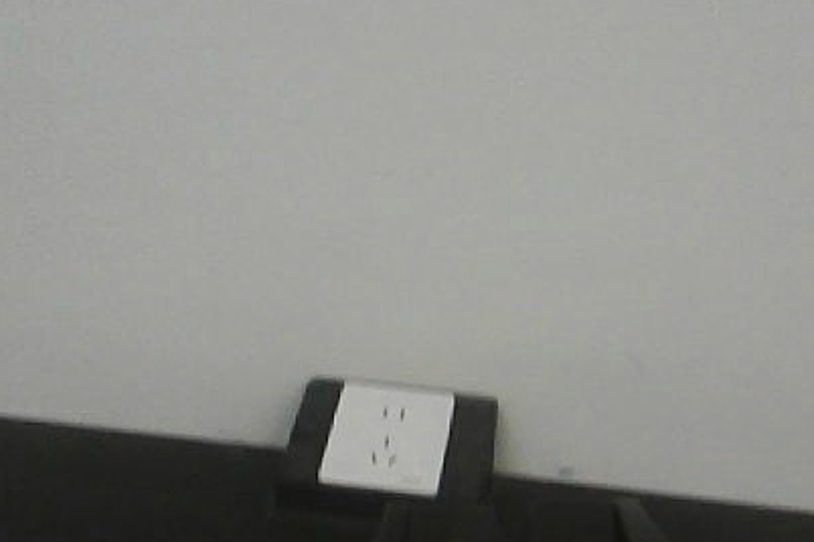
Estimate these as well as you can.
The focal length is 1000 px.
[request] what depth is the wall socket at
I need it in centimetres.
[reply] Around 73.3 cm.
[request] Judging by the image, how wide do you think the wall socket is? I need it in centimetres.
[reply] That'd be about 8.5 cm.
